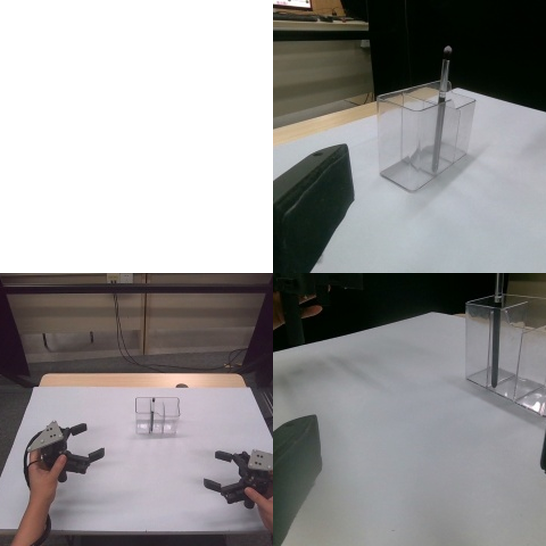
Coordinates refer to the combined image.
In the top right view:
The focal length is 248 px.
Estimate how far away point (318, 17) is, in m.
1.530
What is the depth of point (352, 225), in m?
0.231
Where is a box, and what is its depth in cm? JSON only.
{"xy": [425, 139], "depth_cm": 26.3}
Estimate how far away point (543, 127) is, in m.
0.499
